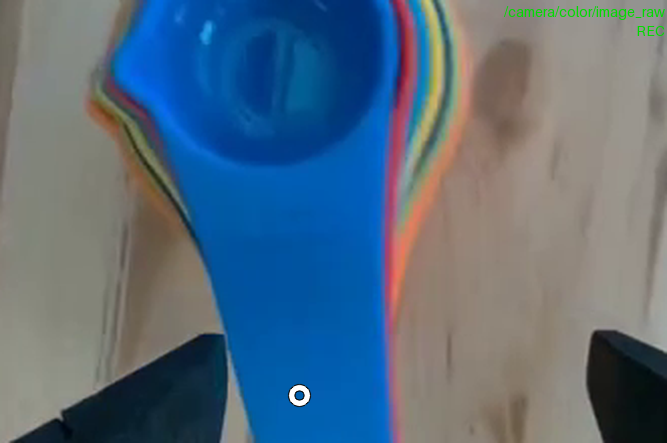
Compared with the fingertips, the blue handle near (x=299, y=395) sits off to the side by 2.3 cm left.
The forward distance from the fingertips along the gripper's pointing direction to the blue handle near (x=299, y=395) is 2.8 cm.
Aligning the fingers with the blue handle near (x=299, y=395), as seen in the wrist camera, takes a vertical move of 2.6 cm down.
